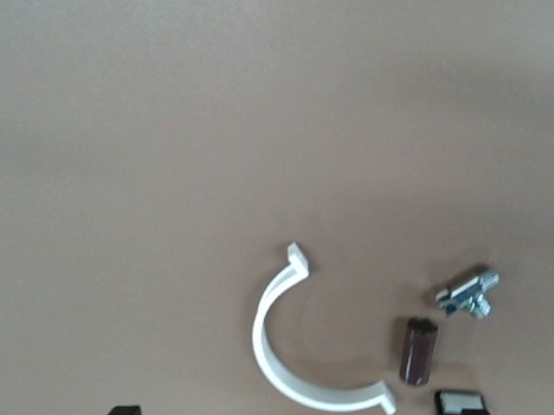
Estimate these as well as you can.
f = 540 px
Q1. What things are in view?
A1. A white curved clip, a shiny metal fitting, a dark brown cylinder, a black and grey object at the bottom edge and a small black piece at the bottom left are on a brownish surface.

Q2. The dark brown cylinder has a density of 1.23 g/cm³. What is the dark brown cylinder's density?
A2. 1.23 g/cm³

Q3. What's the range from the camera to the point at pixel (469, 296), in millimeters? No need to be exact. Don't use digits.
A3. Four hundred seventy-five millimetres

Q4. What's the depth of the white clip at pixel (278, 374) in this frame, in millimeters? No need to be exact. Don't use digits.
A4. Five hundred twenty-seven millimetres

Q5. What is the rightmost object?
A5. A shiny silver metal fitting

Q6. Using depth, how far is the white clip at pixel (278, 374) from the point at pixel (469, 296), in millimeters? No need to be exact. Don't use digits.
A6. Two hundred one millimetres

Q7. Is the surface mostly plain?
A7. Yes, it is.

